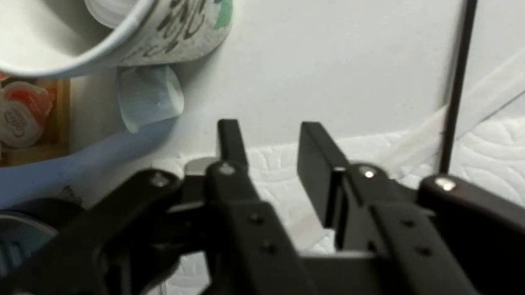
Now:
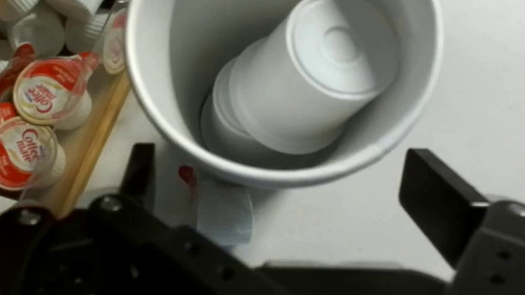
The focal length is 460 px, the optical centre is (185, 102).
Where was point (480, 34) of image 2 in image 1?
out of view
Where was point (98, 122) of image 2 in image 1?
hidden
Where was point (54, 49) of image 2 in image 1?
out of view
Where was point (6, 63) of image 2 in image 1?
out of view
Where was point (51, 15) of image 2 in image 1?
out of view
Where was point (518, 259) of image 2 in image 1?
on the gripper
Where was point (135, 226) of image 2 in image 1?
on the gripper
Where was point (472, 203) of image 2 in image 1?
on the gripper
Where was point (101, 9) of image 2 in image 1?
out of view
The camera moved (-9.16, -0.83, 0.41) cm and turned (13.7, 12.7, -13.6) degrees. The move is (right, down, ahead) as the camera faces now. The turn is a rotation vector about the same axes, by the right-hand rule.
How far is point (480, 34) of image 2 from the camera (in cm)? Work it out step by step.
Match in image 1: out of view, so can't triangulate
Depth ≈ 24.7 cm
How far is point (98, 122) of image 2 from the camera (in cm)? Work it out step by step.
Match in image 1: hidden, so can't triangulate
Depth ≈ 24.4 cm
